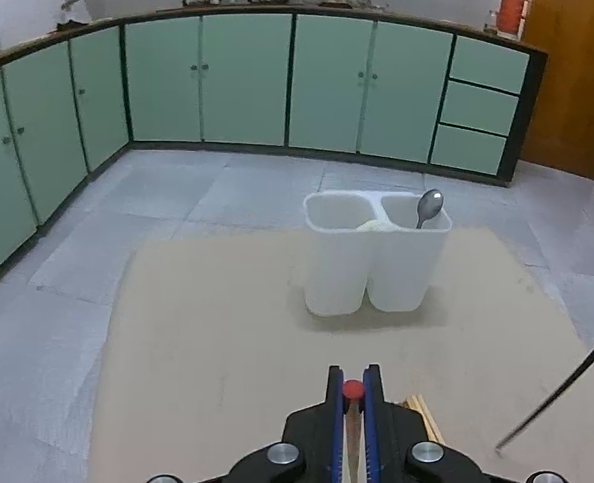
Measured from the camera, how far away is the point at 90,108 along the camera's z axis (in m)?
1.656

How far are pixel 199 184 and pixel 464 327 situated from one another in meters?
1.536

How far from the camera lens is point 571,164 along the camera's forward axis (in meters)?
2.181

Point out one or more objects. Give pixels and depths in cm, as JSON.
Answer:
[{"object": "metal spoon", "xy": [429, 208], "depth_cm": 41.3}, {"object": "tan table", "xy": [200, 326], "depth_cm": 41.8}, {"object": "white two-compartment holder", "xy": [375, 259], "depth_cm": 39.8}]

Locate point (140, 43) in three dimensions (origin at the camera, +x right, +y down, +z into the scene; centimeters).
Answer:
(-85.2, -104.4, 175.8)

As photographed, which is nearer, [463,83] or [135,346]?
[135,346]

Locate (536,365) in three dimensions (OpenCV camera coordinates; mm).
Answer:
(273, 140, 371)

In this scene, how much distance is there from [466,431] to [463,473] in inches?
12.24

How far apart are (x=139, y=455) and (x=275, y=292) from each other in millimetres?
247

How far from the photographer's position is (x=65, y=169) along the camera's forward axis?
154.6cm

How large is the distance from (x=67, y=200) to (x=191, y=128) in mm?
755

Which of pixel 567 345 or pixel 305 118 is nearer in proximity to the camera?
pixel 567 345

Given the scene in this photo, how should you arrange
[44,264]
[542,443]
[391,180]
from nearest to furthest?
[542,443]
[44,264]
[391,180]

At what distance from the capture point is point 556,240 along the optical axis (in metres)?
1.496

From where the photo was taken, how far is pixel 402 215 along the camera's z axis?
42.4cm

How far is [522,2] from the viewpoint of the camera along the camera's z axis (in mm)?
1440

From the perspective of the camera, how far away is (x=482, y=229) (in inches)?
23.66

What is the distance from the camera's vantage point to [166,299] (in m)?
0.450
